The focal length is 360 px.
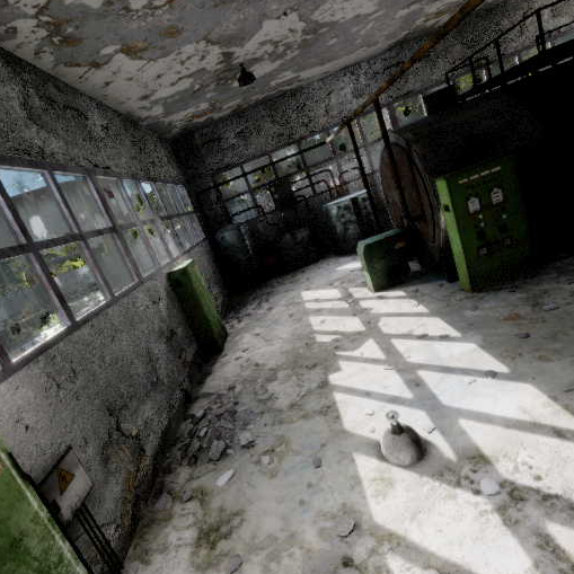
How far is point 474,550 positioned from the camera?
3.14 m

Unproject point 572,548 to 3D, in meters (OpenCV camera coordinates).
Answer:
(2.23, 2.06, 2.95)

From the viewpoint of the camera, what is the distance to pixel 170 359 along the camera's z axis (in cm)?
744

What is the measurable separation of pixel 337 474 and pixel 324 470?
192 millimetres

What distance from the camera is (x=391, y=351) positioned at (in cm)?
668

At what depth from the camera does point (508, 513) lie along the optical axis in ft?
11.0

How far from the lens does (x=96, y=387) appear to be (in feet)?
15.7

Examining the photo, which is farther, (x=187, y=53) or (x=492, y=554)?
(x=187, y=53)

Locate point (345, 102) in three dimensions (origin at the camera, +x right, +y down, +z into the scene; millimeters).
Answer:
(2373, -7598, 15176)

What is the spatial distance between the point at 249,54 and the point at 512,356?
30.6 feet

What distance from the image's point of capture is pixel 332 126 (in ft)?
50.6

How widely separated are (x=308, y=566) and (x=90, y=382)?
11.2 feet

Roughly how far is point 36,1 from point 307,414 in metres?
7.11

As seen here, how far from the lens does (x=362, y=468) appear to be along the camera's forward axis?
435cm

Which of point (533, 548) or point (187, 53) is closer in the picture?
point (533, 548)

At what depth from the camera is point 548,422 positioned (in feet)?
13.6

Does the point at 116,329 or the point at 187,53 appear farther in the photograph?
the point at 187,53

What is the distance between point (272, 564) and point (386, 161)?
363 inches

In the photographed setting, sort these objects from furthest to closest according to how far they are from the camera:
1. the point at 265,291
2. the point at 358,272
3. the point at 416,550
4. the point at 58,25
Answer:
the point at 265,291 → the point at 358,272 → the point at 58,25 → the point at 416,550

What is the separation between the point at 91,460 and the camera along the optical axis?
4.22 m

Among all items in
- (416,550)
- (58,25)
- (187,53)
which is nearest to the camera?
(416,550)

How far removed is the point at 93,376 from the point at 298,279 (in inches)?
393

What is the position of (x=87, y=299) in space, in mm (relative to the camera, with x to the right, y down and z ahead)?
(-23294, 1510, 40652)
